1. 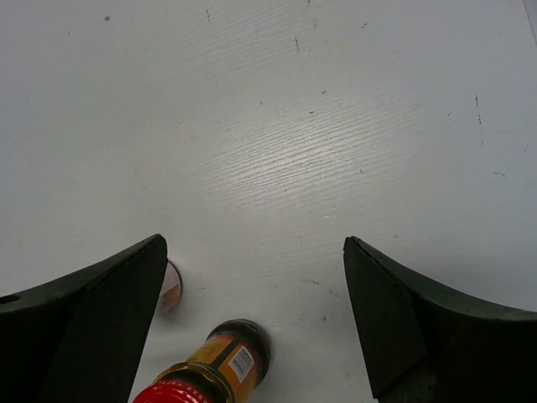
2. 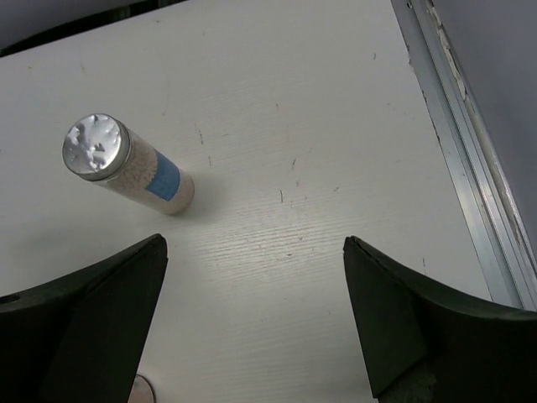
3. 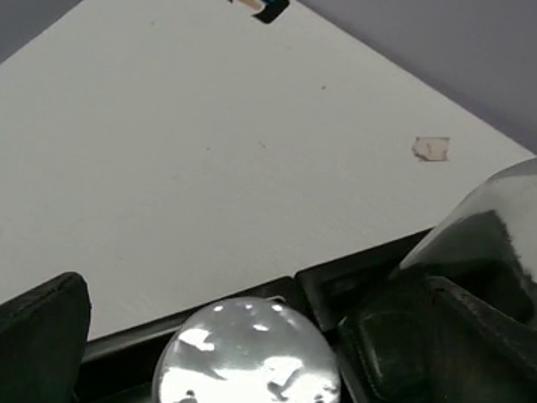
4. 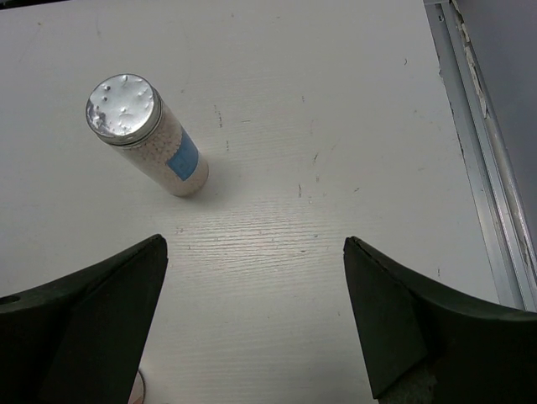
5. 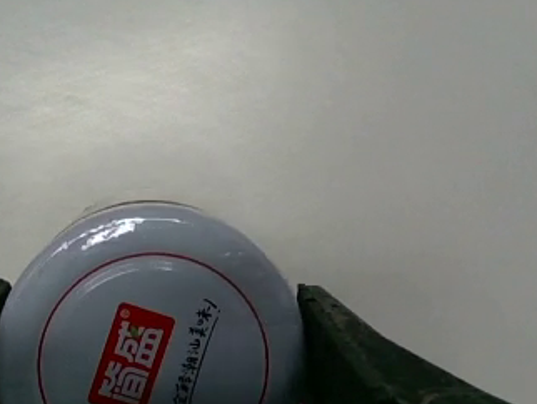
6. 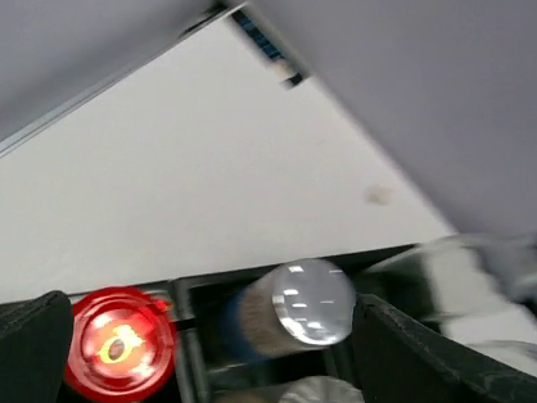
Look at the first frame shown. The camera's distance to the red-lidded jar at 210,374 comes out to 226 mm.
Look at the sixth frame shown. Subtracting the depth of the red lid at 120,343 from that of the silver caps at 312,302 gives 50 mm.
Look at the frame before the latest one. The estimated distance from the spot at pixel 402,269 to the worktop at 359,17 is 110 mm.
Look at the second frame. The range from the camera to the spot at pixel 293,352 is 345 mm.
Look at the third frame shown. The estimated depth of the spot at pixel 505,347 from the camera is 93 mm.
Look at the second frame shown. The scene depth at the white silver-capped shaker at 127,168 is 284 mm.
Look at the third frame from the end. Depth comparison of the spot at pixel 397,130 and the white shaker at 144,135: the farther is the spot at pixel 397,130.
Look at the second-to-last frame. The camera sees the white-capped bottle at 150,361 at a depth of 118 mm.
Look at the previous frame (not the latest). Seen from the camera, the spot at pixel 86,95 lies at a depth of 274 mm.
